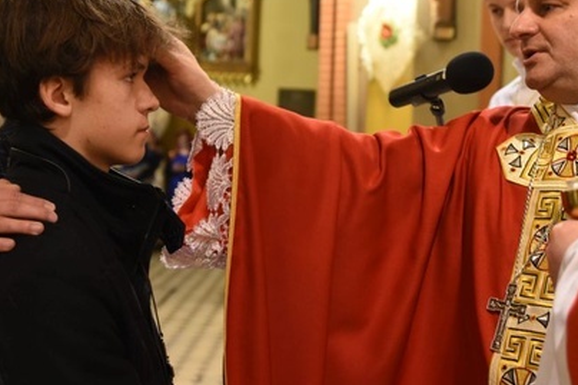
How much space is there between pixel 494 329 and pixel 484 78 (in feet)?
1.69

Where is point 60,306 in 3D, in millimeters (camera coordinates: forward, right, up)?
(1486, -298, -149)

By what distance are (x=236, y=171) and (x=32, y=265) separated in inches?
30.2

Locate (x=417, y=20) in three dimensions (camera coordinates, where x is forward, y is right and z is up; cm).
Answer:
(865, 100, 134)

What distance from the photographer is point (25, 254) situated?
152cm

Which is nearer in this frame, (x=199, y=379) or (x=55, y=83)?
(x=55, y=83)

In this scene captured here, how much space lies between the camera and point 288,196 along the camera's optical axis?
226 cm

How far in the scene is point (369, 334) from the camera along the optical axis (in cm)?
227

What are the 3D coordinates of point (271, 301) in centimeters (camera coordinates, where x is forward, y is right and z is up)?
(225, -4, -22)

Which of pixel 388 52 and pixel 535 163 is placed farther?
pixel 388 52

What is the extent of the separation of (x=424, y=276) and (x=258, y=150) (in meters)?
0.43

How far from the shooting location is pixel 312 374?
2.25m

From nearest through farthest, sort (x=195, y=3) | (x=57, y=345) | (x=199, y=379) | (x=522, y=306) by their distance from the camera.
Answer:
(x=57, y=345) → (x=522, y=306) → (x=199, y=379) → (x=195, y=3)

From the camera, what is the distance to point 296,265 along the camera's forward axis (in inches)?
88.4

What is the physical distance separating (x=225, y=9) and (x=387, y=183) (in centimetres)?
1369

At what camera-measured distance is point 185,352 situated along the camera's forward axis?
765cm

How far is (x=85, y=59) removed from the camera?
5.37 feet

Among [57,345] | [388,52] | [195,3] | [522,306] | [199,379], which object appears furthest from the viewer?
[195,3]

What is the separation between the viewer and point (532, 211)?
221 cm

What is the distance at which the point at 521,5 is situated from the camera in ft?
7.81

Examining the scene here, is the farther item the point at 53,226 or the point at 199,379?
the point at 199,379

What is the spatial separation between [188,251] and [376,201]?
15.7 inches

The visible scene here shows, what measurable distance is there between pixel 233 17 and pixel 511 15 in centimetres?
1250
